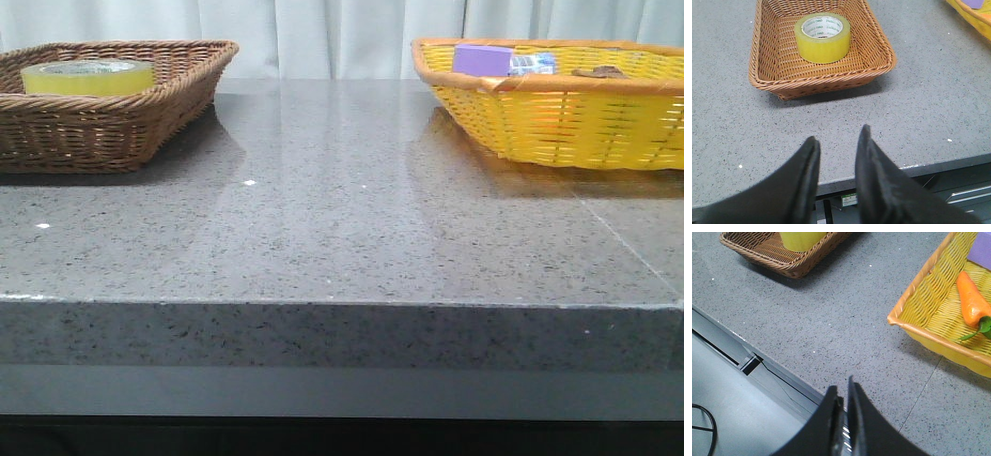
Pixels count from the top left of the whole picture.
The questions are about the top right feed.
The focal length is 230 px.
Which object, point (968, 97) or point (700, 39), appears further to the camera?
point (700, 39)

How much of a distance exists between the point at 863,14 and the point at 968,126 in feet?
0.984

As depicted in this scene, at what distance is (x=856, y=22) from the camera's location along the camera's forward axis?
1.691ft

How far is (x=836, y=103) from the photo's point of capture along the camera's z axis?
409 millimetres

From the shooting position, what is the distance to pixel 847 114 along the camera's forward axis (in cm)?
39.2

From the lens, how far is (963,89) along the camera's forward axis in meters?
0.421

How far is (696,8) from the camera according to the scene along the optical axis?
0.655 metres

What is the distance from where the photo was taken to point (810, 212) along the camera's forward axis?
0.307 feet

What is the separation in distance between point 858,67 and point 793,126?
172 millimetres

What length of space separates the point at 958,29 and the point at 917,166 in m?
0.374

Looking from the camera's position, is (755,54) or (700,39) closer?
(755,54)

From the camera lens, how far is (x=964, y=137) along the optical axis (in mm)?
356

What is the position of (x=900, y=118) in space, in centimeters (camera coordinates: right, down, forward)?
(9.8, 2.9, 38.3)

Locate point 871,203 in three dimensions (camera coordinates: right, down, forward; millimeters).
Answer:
(11, 38, 86)

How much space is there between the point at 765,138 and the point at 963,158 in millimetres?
301

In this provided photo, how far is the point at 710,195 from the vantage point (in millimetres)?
311

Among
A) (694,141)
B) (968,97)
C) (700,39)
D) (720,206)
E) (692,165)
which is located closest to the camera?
(720,206)

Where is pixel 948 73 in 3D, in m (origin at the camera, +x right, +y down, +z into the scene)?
(0.207, -0.055, 0.448)

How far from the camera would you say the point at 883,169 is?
0.277 ft

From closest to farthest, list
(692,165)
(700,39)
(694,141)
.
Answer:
(692,165)
(694,141)
(700,39)

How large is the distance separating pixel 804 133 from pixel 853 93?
11.8cm

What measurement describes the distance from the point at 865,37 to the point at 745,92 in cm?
26.0

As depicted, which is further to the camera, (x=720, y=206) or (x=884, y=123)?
(x=884, y=123)
